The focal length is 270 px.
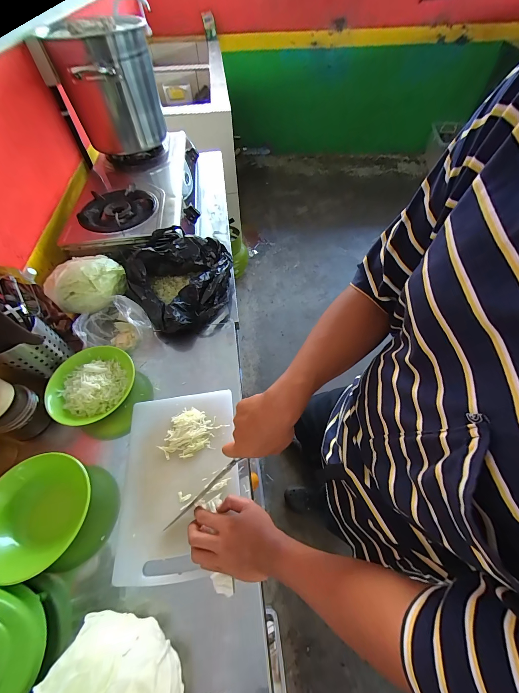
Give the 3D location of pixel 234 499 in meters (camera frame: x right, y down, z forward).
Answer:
(-0.041, 0.258, 0.458)

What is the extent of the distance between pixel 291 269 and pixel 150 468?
5.345 feet

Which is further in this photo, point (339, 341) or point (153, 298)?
point (153, 298)

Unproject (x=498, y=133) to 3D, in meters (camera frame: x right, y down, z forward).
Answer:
(0.183, -0.163, 0.208)

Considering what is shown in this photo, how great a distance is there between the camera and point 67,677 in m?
0.31

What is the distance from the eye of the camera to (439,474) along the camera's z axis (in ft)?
0.72

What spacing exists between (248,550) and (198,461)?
171mm

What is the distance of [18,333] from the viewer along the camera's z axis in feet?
1.60

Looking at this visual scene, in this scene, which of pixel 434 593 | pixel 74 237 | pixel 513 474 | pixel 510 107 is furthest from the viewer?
pixel 74 237

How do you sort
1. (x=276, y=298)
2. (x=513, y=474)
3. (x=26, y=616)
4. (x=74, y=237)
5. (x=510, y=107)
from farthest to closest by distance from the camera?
(x=276, y=298)
(x=74, y=237)
(x=26, y=616)
(x=510, y=107)
(x=513, y=474)

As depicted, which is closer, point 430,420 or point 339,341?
point 430,420

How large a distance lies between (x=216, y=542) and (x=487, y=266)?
0.46 m

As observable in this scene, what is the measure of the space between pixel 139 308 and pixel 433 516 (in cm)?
64.0

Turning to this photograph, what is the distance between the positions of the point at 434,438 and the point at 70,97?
1213mm

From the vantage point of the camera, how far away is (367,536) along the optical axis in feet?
1.28

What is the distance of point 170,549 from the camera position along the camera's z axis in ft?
1.44

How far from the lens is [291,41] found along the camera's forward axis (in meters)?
1.90

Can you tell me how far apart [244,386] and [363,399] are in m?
1.10

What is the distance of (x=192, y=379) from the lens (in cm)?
61.3

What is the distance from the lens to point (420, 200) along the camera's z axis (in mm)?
301

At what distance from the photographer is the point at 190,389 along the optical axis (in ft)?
1.96

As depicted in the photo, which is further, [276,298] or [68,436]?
[276,298]

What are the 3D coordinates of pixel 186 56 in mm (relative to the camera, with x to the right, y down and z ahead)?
(-418, -1652, 1555)
